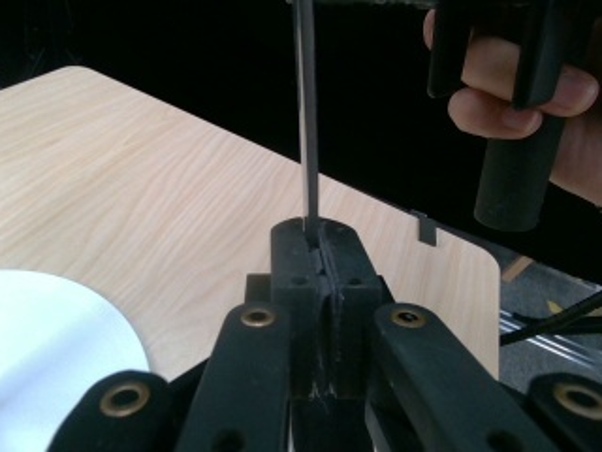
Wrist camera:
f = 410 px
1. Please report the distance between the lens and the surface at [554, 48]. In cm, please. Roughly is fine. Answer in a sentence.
The distance from the camera to the surface at [554, 48] is 10 cm.
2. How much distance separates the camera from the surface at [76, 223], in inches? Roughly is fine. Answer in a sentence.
Seen from the camera, the surface at [76, 223] lies at a depth of 14 in.
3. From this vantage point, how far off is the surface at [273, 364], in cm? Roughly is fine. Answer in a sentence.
The surface at [273, 364] sits 6 cm from the camera.
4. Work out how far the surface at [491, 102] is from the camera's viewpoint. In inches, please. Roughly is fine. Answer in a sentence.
The distance between the lens and the surface at [491, 102] is 6 in.
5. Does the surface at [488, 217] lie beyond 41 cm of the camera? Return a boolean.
False
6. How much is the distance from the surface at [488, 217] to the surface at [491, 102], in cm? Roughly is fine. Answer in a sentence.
The distance separating the surface at [488, 217] and the surface at [491, 102] is roughly 5 cm.
